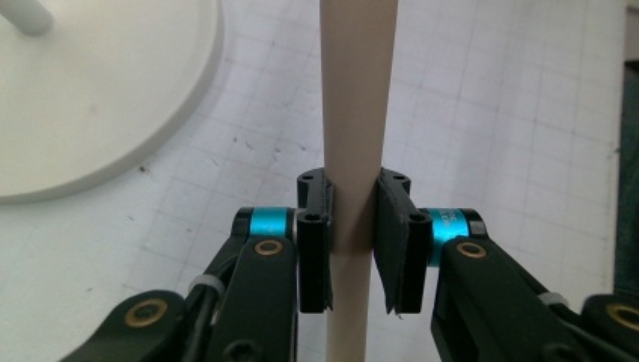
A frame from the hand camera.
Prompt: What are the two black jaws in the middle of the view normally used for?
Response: Gripping and holding objects

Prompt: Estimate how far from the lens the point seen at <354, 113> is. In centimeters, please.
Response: 7.9 centimetres

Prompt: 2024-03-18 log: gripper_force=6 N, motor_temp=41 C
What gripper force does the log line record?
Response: The log line records a gripper force of 6 N.

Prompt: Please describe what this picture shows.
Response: A black gripper with bright blue parts is closed around a pale beige rod above a white surface, with a round white disc at the upper left.

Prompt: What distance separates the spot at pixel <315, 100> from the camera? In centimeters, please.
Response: 19.5 centimetres

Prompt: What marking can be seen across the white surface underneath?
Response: A grid of thin lines

